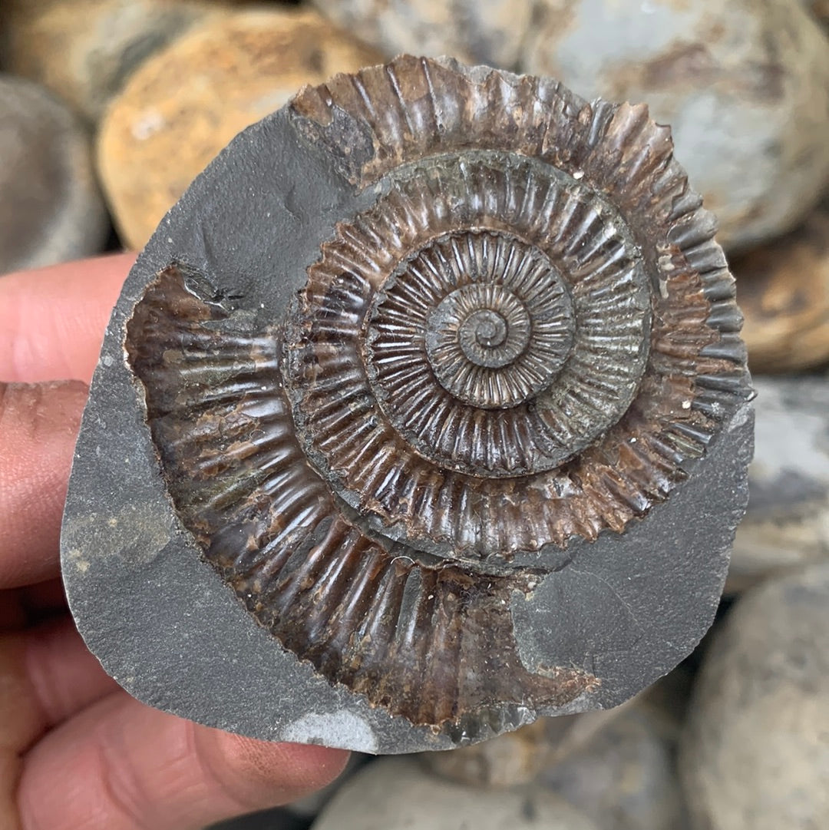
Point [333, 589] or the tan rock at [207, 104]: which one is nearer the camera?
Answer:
point [333, 589]
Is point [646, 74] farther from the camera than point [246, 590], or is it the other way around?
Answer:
point [646, 74]
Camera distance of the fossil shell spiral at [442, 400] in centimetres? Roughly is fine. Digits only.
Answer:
13
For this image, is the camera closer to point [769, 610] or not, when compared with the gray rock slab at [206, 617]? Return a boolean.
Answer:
False
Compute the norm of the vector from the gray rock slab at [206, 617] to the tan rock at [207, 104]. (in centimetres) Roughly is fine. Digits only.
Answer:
9
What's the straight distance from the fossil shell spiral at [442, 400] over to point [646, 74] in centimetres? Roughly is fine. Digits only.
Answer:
8
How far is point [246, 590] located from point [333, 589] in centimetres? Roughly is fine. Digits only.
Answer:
1
